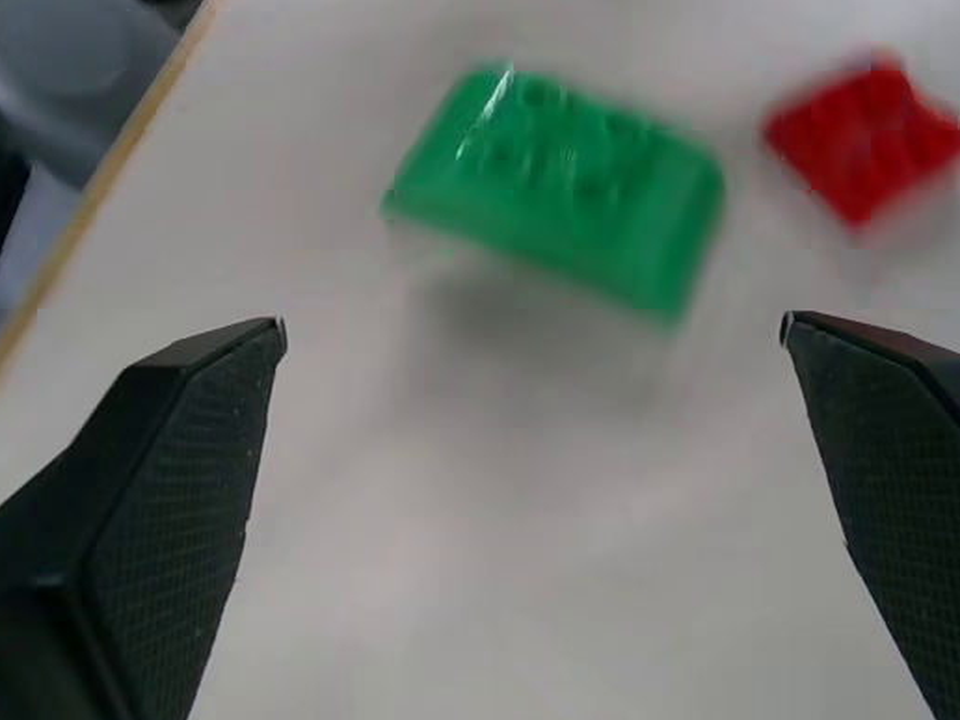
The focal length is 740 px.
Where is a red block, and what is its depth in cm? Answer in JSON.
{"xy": [862, 138], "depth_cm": 16.0}
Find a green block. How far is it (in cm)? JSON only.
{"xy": [573, 185], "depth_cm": 14.7}
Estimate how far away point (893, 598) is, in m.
0.077
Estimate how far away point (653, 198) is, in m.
0.148
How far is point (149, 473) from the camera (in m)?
0.064
